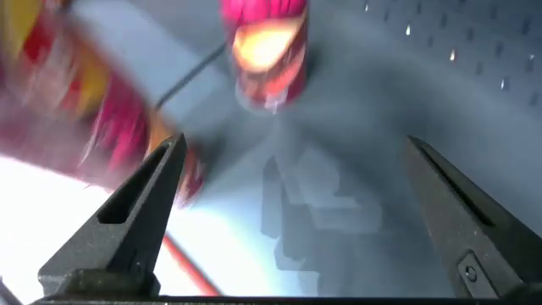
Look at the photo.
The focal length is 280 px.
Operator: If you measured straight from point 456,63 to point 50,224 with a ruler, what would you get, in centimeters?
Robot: Approximately 40.4 centimeters.
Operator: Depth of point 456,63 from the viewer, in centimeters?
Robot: Approximately 26.2 centimeters.
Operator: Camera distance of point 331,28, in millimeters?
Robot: Approximately 288 millimeters.
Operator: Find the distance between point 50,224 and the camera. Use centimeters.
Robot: Approximately 25.6 centimeters.
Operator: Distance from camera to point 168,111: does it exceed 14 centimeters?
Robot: Yep.
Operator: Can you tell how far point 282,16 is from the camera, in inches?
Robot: Approximately 6.4 inches.
